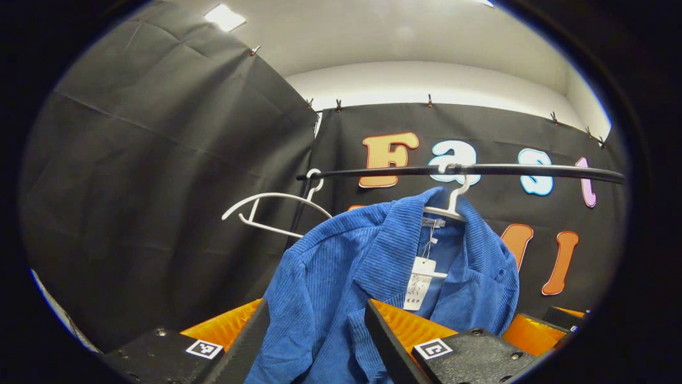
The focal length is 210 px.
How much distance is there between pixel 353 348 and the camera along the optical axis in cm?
17.2

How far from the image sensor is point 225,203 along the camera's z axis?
63.8 centimetres

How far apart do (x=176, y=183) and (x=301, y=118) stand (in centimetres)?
74.4

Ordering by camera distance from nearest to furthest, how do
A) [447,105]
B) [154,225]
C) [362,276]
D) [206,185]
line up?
[362,276] < [154,225] < [206,185] < [447,105]

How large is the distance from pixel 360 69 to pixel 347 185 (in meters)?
1.71

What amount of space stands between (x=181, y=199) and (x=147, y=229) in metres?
0.16

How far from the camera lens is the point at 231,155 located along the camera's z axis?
25.84 inches

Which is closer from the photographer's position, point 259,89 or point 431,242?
point 431,242

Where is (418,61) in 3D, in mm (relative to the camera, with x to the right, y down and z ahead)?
(831, -1518, 1546)

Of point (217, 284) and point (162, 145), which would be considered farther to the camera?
point (217, 284)

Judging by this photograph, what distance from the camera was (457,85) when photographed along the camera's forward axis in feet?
3.86

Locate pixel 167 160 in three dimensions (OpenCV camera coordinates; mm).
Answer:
(-513, -120, 433)

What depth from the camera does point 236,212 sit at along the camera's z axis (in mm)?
682

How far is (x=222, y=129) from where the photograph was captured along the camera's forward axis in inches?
24.10

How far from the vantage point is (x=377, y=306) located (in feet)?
0.45

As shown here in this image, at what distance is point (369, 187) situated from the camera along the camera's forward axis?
85.8 cm

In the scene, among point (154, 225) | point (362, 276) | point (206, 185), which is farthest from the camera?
point (206, 185)

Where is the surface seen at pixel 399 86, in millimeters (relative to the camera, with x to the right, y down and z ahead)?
(534, -1051, 1511)

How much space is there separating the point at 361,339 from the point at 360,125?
3.344ft

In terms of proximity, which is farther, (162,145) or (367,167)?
(367,167)

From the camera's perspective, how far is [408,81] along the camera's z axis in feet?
4.90

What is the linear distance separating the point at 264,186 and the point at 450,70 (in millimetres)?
1855

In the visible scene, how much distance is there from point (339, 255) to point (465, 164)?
237 millimetres
